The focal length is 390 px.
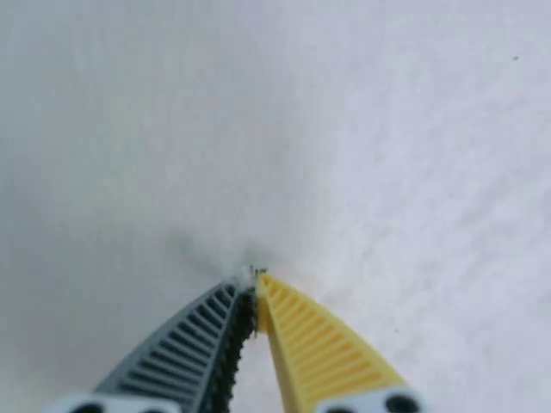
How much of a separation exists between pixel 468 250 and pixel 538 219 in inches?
0.97

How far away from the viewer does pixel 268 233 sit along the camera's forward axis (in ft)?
0.417

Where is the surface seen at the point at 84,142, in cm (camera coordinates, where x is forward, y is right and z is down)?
(12.4, -6.1, -2.0)

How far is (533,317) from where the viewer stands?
13.0 cm

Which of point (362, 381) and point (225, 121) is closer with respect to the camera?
point (362, 381)

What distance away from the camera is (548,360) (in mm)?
131

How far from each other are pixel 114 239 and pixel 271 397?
0.244 ft

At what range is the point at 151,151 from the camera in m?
0.125

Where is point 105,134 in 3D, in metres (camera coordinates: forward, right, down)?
(0.124, -0.054, -0.023)

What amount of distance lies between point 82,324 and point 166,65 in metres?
0.089

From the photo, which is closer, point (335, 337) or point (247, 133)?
point (335, 337)

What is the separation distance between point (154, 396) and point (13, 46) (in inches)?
4.48

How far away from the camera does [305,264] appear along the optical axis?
128mm

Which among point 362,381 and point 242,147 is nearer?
point 362,381

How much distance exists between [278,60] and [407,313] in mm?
92

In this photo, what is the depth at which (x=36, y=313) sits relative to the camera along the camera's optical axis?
0.425 feet

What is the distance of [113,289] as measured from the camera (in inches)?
5.07

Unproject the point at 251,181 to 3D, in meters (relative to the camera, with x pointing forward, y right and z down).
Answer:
(0.125, -0.008, -0.008)

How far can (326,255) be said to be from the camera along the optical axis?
0.419 ft

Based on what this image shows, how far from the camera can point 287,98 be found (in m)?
0.123

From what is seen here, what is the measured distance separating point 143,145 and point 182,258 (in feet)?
0.126
